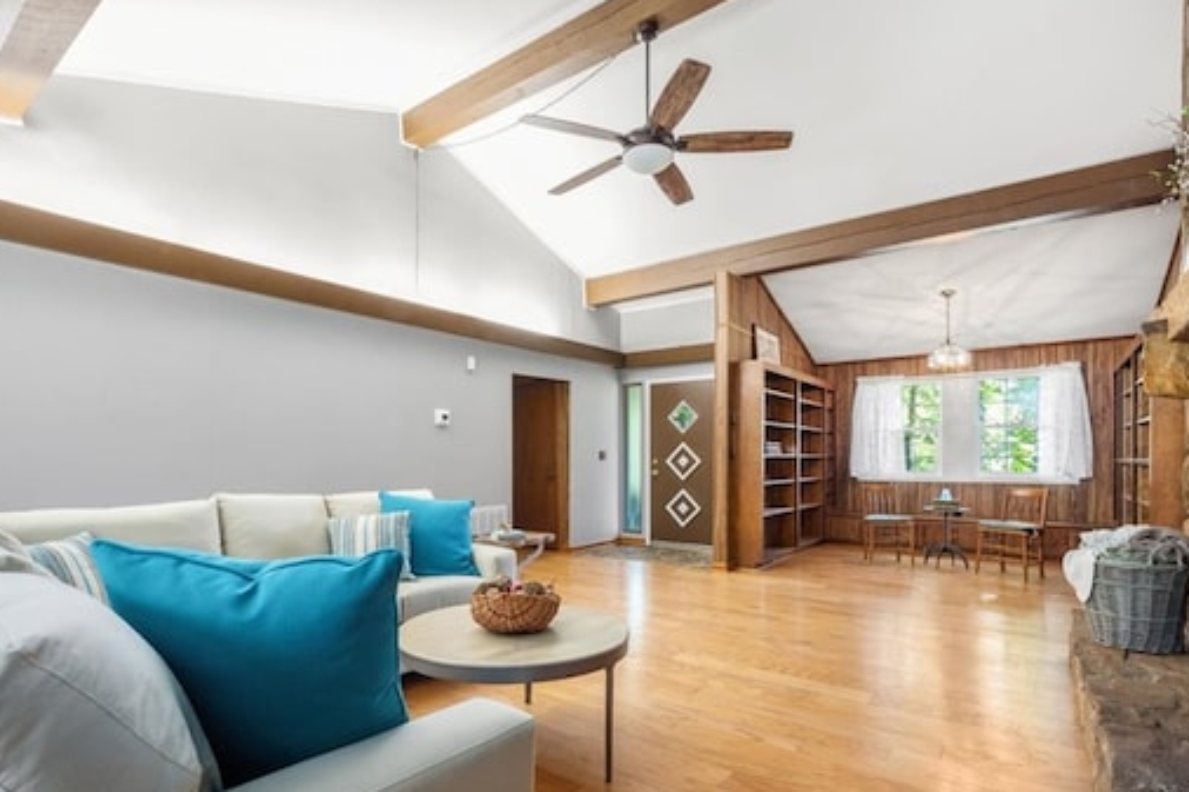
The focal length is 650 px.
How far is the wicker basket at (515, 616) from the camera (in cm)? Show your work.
Edge pixels: (469, 612), (558, 614)
Physical size: about 28.0 cm
Size in the image = sqrt((558 - 469)^2 + (614 - 612)^2) = 89 px
Distance from the camera = focal length * physical size / size in the image = 650 * 28.0 / 89 = 204.5 cm
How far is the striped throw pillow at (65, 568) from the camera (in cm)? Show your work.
Edge pixels: (87, 532), (104, 604)
Physical size: about 18.6 cm
Size in the image = sqrt((104 - 87)^2 + (604 - 532)^2) = 74 px
Distance from the camera = focal length * physical size / size in the image = 650 * 18.6 / 74 = 163.4 cm
